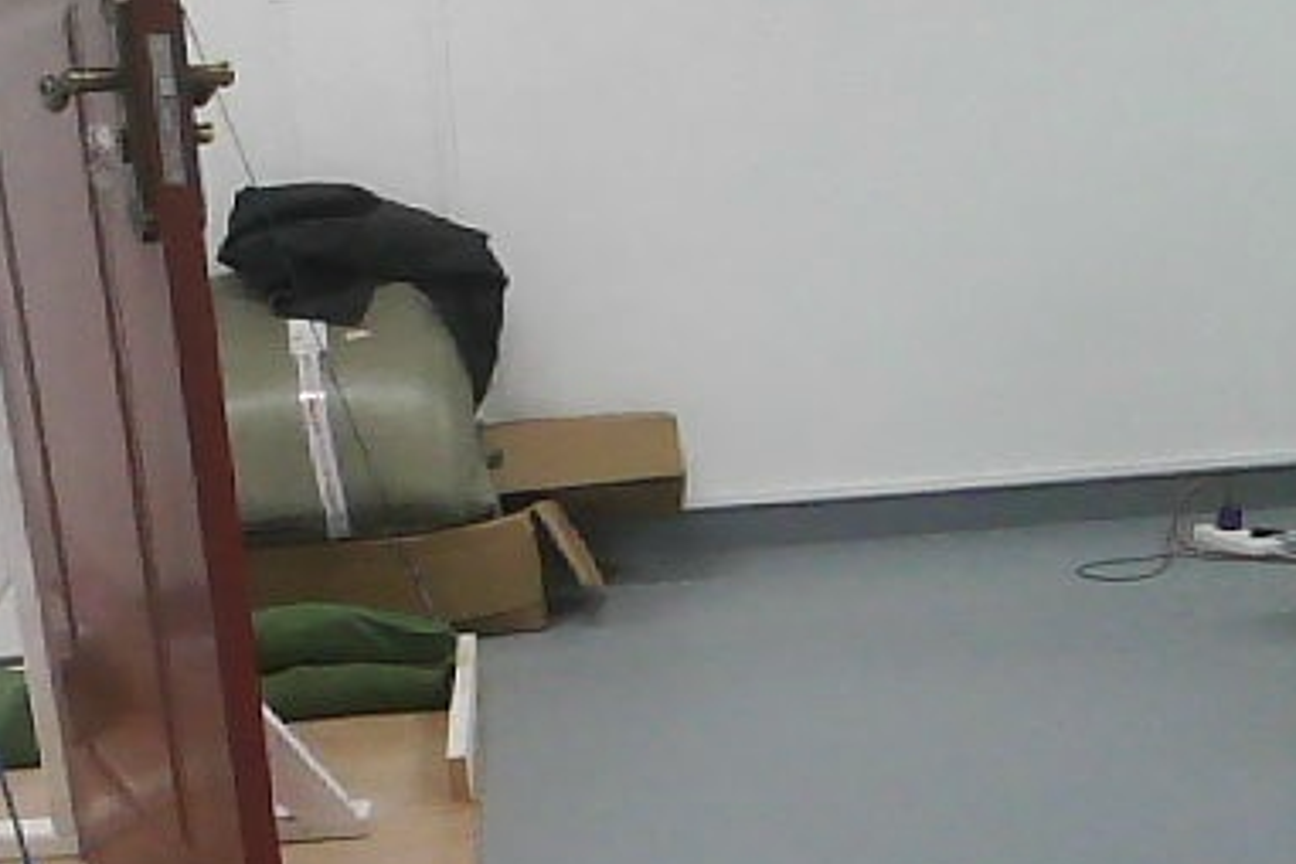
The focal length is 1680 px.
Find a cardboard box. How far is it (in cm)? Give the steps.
Position in the image: (590, 460)
Opposite edges: (581, 415), (586, 517)
Size in the image = √((586 - 581)² + (517 - 415)²) = 102 px
True size ≈ 22.8 cm
Depth = focal length · true size / size in the image = 1680 · 22.8 / 102 = 375.5 cm
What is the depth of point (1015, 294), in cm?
384.5
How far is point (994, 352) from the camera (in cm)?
389.4
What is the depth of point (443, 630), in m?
3.041
